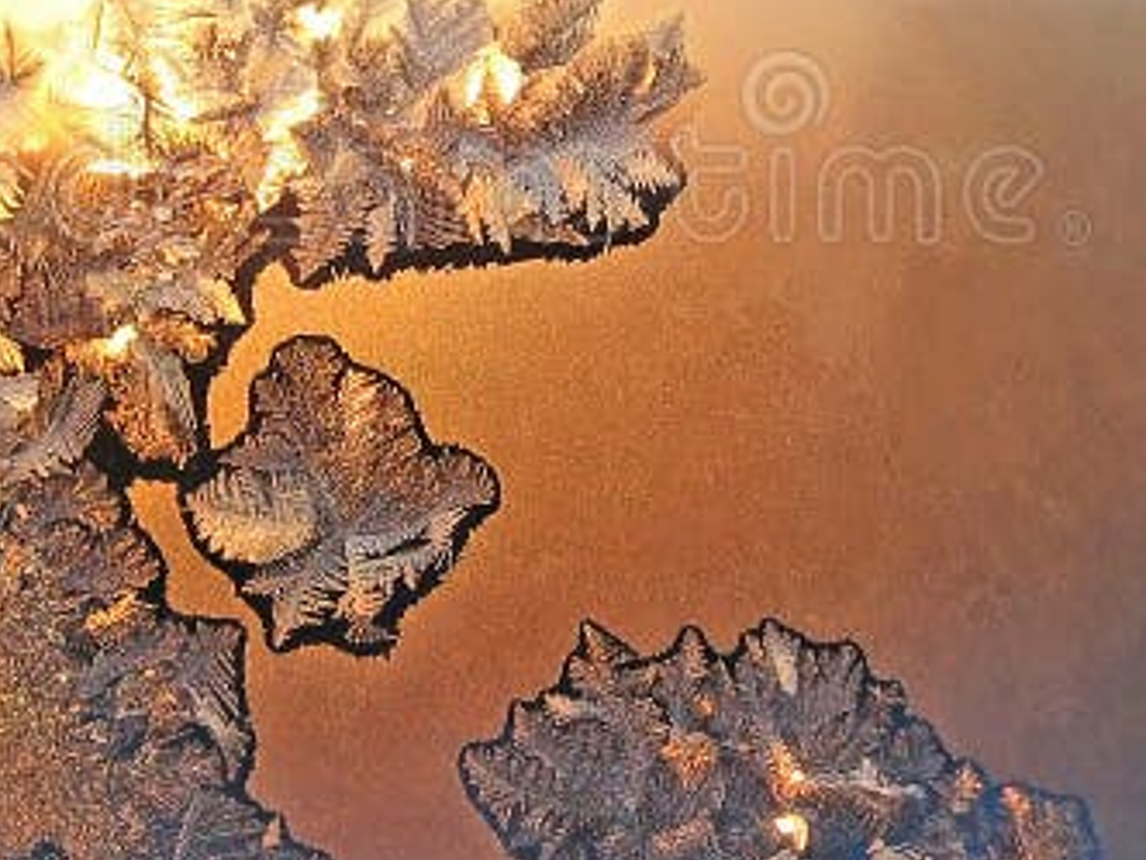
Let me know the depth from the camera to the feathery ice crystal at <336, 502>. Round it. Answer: 4 in
